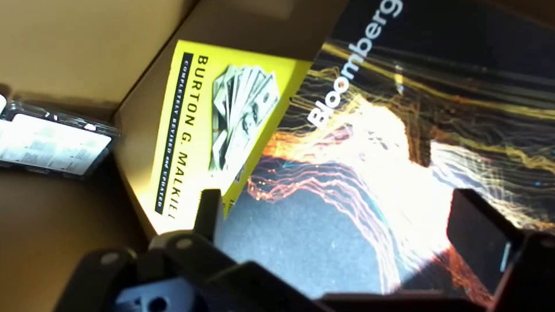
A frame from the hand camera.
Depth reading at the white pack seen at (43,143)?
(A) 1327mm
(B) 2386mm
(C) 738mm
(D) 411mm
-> D
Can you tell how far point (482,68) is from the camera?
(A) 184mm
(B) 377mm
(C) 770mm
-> A
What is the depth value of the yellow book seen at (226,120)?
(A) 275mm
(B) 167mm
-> A
